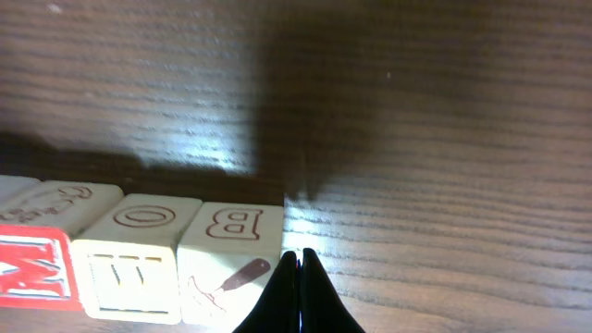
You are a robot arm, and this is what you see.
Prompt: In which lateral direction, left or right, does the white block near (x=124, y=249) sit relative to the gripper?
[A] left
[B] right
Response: A

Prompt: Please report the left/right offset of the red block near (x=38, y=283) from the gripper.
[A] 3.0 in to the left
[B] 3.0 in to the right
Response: A

